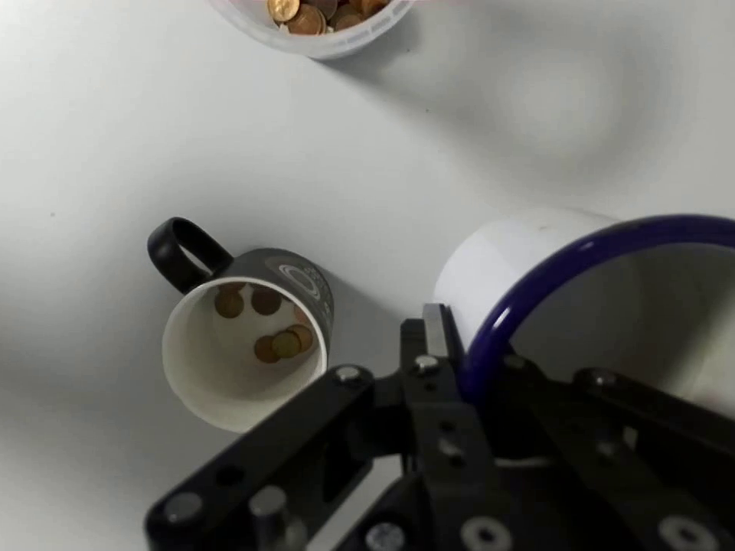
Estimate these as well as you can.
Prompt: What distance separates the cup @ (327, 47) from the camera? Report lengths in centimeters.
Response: 20.6 centimeters

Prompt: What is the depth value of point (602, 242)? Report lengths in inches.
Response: 4.8 inches

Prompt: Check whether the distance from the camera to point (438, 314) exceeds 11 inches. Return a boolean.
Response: False

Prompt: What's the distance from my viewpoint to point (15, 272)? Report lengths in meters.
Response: 0.355 meters

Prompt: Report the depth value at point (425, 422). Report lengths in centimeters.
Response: 9.9 centimeters

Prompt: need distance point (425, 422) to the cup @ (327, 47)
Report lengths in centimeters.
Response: 16.1 centimeters

